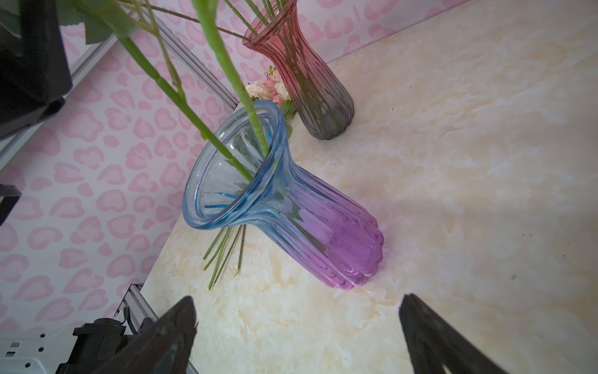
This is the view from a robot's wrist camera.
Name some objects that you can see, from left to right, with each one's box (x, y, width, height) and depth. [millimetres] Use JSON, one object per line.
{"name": "blue purple glass vase", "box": [183, 100, 201, 190], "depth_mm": 200}
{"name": "green flower stem", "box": [192, 0, 77, 157], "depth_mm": 70}
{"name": "red gray glass vase", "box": [244, 0, 110, 140], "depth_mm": 374}

